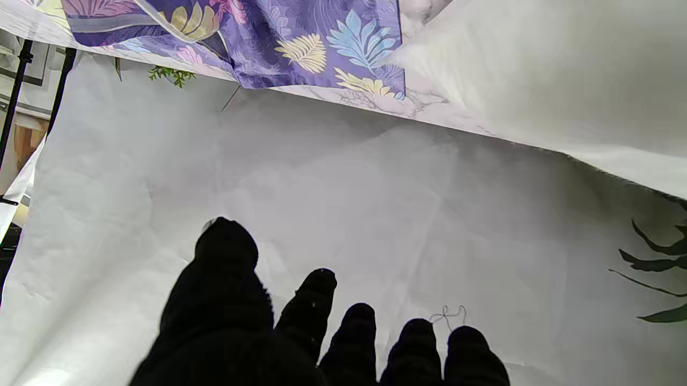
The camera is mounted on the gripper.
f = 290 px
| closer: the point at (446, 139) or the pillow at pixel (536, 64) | pillow at pixel (536, 64) |
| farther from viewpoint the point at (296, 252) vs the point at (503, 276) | point at (296, 252) |
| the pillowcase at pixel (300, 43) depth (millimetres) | 324 |
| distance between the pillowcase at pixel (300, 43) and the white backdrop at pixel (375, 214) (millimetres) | 348 |
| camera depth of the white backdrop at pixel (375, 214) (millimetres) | 585 |
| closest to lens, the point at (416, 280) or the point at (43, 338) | point at (416, 280) |
